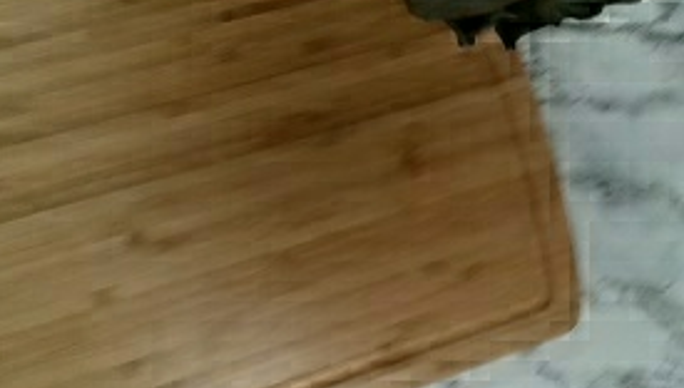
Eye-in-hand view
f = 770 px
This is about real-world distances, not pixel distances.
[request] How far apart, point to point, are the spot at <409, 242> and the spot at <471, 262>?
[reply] 0.033 meters
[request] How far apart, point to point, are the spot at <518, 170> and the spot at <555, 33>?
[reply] 0.097 meters
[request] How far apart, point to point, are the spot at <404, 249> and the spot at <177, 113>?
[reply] 0.134 meters
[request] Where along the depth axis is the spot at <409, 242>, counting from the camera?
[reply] 0.389 meters
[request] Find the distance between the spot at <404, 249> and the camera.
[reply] 0.387 meters
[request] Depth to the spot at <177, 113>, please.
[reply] 0.392 meters
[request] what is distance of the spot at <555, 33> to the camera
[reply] 0.446 meters
